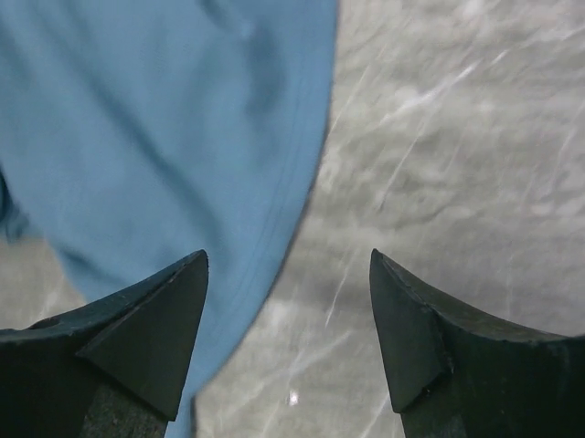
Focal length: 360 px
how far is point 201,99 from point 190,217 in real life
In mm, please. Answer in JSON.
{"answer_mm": 69}
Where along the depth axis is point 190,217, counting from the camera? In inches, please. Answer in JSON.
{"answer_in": 8.3}
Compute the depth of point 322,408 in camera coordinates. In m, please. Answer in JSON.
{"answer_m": 0.206}
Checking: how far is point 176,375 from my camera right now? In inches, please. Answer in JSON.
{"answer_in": 4.4}
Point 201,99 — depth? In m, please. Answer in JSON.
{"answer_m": 0.205}
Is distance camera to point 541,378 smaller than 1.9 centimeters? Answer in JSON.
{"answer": false}
